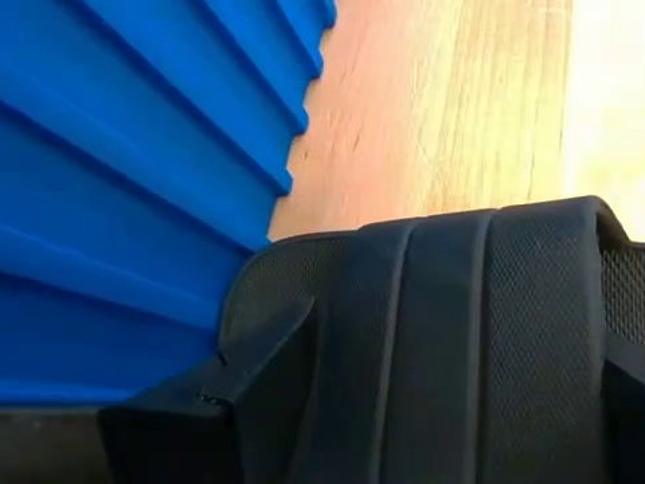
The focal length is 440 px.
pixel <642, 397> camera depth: 5.8 centimeters
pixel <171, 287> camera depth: 15.1 centimeters
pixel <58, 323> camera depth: 11.9 centimeters
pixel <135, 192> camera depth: 13.7 centimeters
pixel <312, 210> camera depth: 19.8 centimeters
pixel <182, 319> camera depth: 15.3 centimeters
